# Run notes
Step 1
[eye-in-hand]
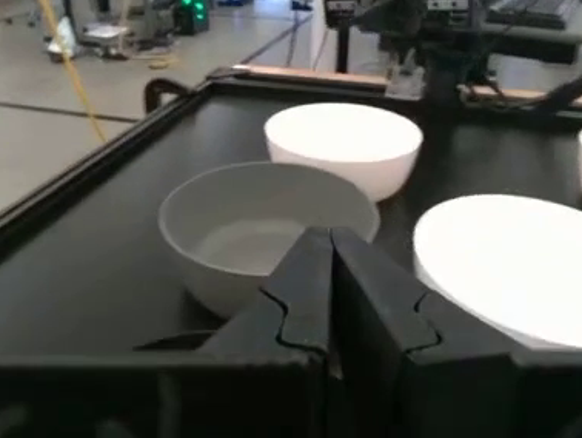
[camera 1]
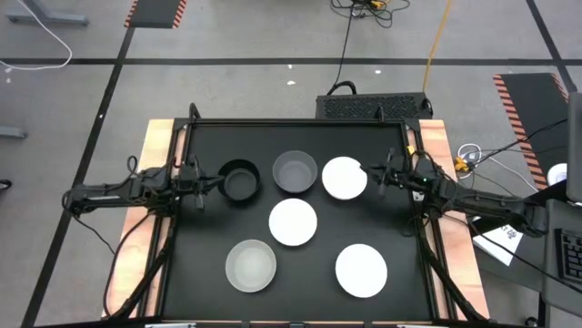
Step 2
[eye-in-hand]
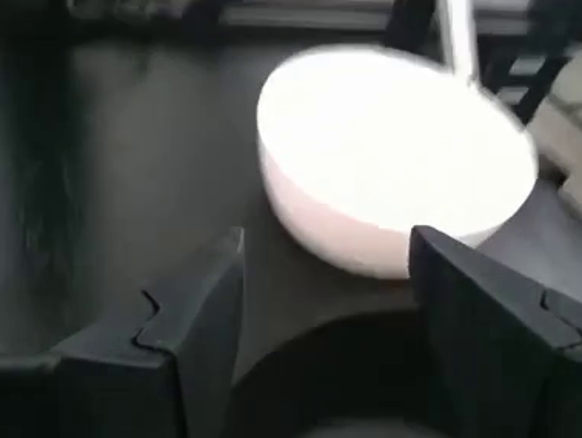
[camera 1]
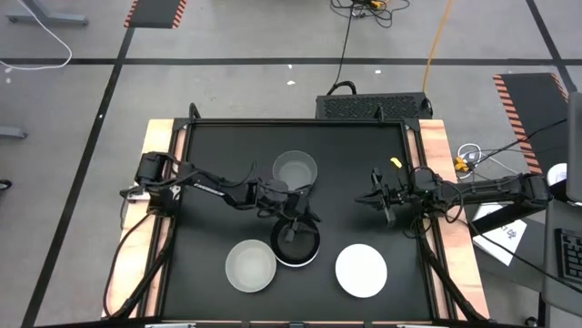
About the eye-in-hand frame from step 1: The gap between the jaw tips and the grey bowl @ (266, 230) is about 0.345 metres.
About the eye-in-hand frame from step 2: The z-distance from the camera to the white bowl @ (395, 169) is 0.349 metres.
